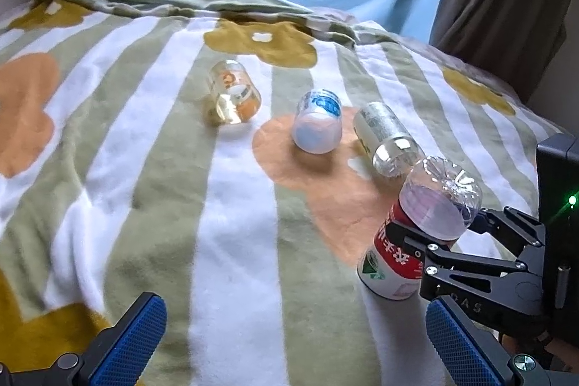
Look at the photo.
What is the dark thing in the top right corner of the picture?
It looks like a dark piece of hanging fabric, possibly a curtain.
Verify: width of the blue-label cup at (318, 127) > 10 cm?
no
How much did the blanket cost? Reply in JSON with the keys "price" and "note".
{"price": null, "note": "The photo does not show what the blanket cost."}
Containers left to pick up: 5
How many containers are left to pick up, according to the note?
The note says 5 containers are left to pick up.
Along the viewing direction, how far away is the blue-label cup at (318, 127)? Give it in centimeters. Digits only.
35.4
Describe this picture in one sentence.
A black gripper holds a container with a red label over a striped, flower-patterned blanket, where three other small containers are lying.
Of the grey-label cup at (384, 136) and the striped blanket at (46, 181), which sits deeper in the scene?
grey-label cup
